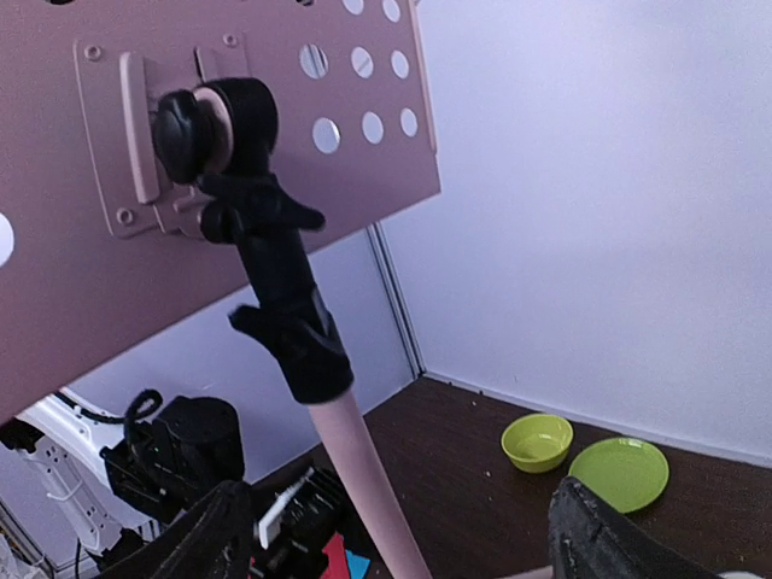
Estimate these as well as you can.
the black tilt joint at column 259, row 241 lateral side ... left
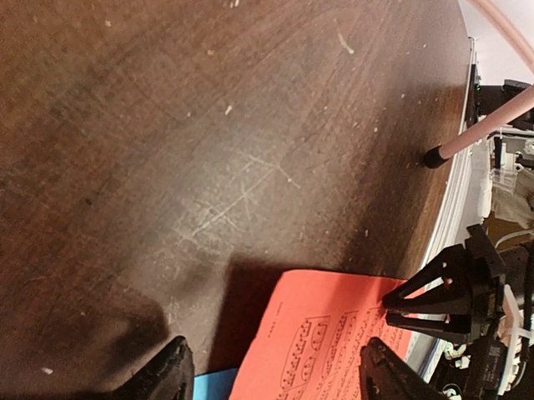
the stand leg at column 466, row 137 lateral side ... right
